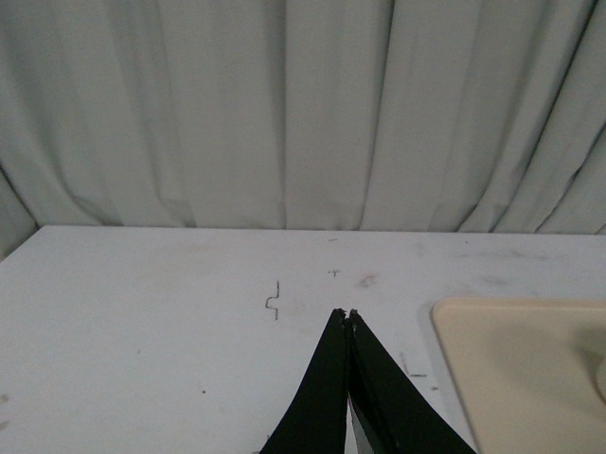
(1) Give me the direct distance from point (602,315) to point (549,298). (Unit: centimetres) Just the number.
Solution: 5.6
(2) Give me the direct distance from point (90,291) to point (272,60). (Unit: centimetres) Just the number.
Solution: 36.9
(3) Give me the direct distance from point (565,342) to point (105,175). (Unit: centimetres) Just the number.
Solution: 62.0
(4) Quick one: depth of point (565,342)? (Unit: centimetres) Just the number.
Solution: 41.9
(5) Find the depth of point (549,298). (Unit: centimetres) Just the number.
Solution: 48.7
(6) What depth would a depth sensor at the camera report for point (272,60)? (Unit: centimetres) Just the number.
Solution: 44.6
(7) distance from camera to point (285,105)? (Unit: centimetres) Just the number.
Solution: 47.3
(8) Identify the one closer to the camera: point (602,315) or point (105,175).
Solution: point (602,315)
